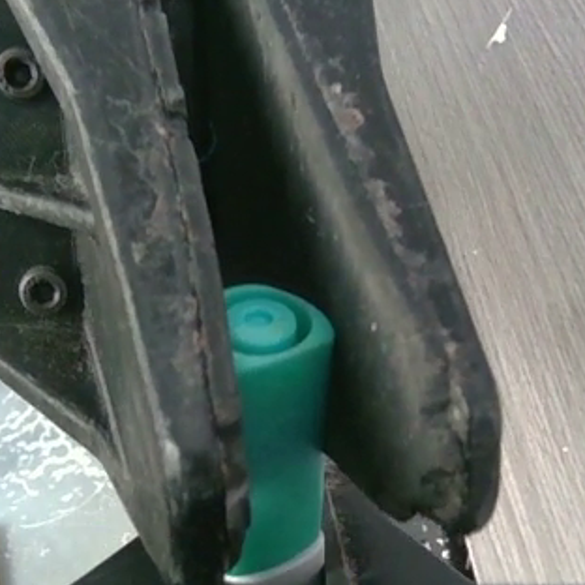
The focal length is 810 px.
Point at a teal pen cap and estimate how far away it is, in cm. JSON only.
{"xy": [282, 332], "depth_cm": 8.2}
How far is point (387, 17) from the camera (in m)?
0.508
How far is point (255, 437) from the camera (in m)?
0.085
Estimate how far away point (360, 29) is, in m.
0.086
